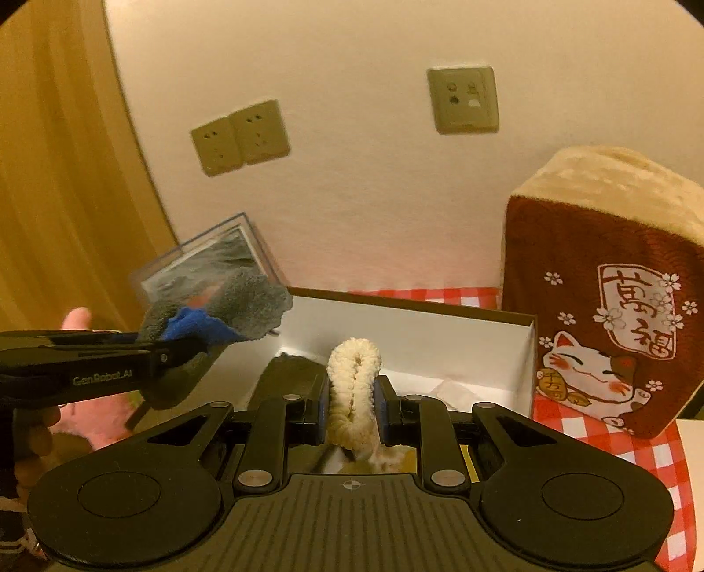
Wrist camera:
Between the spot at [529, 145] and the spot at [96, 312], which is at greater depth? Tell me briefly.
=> I think the spot at [96, 312].
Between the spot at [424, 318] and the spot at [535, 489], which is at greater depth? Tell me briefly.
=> I think the spot at [424, 318].
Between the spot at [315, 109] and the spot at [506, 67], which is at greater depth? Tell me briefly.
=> I think the spot at [315, 109].
